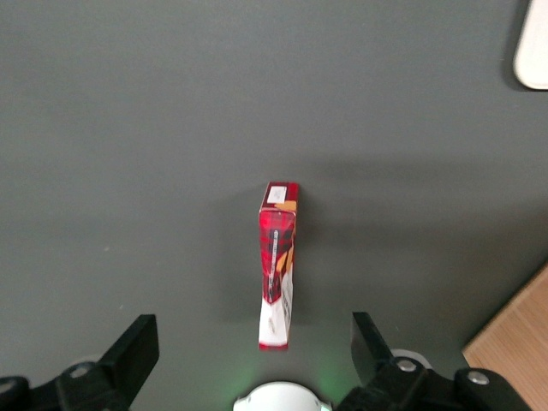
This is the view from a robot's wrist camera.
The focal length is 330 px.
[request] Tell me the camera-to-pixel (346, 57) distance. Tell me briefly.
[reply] Approximately 39.8 centimetres.
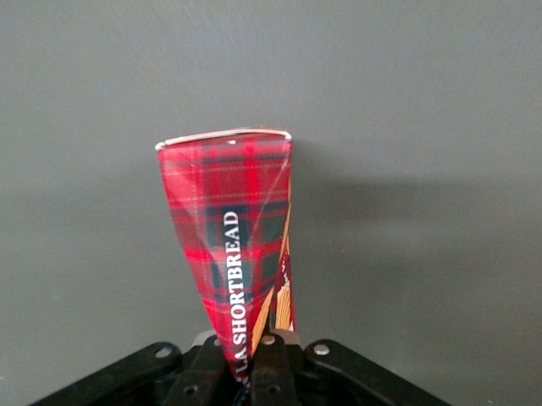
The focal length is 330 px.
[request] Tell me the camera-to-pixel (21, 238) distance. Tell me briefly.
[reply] Approximately 26.9 centimetres.
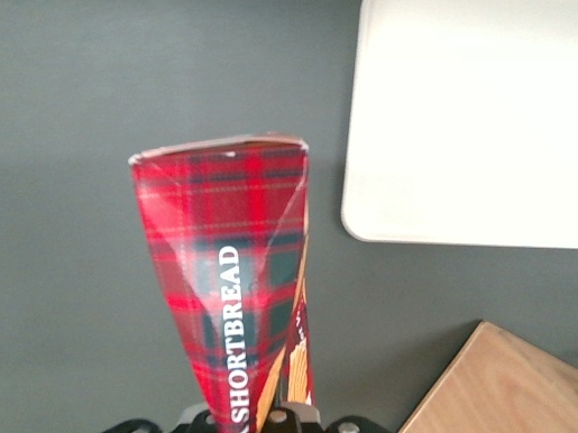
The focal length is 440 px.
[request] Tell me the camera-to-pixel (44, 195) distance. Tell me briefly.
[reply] Approximately 46.3 centimetres.
